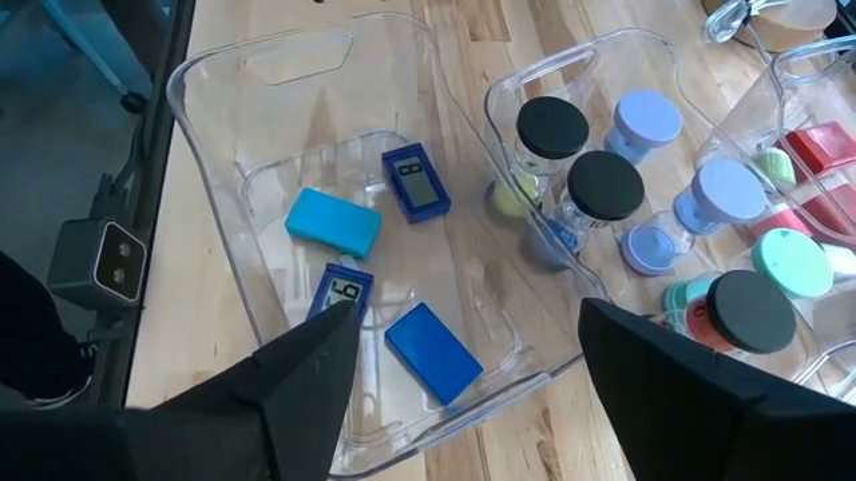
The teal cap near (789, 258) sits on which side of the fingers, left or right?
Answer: right
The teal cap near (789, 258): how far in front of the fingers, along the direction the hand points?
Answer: 0.137 m
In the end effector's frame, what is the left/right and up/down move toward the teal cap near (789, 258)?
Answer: right by 0.197 m and down by 0.042 m
